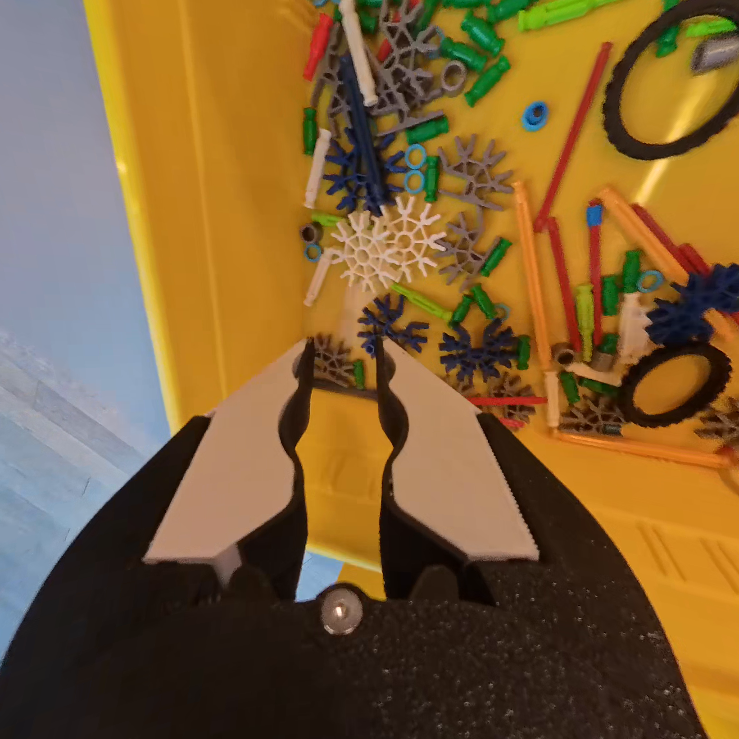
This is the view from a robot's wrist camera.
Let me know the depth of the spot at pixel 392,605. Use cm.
approximately 5.2 cm
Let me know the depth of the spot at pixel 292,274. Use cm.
approximately 18.4 cm
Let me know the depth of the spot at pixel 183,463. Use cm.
approximately 7.8 cm
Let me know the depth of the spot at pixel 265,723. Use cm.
approximately 4.0 cm
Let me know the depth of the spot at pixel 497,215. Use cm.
approximately 16.6 cm
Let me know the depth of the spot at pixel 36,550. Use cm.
approximately 185.2 cm
